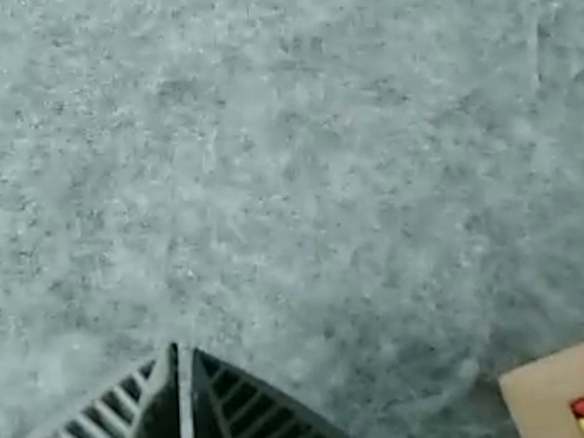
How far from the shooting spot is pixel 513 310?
0.492 ft

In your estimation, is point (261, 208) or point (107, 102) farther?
point (107, 102)

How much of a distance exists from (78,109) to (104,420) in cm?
11.0

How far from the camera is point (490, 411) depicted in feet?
0.474

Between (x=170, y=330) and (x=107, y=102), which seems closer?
(x=170, y=330)

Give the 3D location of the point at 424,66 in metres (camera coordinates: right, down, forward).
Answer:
(0.030, -0.034, 0.175)

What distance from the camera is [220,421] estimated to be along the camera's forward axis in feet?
0.352

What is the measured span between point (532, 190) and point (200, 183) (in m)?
0.073

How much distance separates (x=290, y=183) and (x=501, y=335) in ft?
0.184

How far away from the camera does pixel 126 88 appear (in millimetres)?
194

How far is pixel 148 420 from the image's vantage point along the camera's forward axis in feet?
0.349

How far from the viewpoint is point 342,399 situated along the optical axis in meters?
0.152

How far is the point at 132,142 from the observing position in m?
0.188

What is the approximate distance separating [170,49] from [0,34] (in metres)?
0.054

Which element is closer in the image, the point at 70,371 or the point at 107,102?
the point at 70,371

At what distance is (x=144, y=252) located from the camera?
0.175m

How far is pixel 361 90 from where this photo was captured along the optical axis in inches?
6.96

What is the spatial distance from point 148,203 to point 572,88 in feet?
0.318

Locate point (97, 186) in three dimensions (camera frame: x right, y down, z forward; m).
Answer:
(-0.048, -0.008, 0.185)

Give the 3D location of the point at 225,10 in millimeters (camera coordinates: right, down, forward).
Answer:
(-17, -53, 195)
